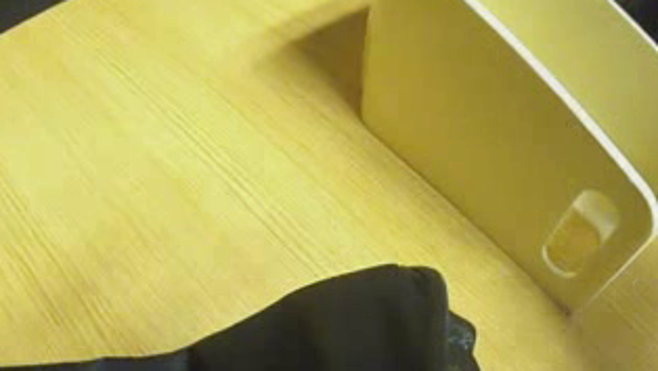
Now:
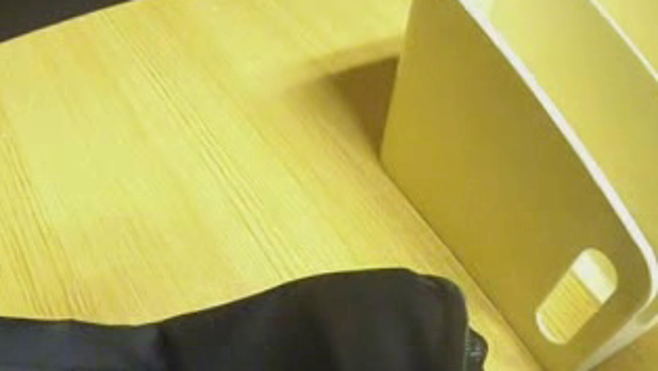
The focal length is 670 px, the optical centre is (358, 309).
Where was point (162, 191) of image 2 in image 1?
[156, 185]
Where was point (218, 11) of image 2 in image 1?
out of view
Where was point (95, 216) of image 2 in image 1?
[96, 221]
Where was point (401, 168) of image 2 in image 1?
[385, 125]
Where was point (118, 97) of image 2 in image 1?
[88, 97]
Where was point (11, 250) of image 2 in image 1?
[20, 269]
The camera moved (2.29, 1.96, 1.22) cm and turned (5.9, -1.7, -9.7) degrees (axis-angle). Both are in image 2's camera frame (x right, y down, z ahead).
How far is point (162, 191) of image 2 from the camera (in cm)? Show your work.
Same point in image 1: (156, 185)
Lens distortion: too large to triangulate
Depth: about 43.7 cm
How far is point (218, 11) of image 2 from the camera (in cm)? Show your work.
Same point in image 1: out of view, so can't triangulate
Depth: about 54.4 cm
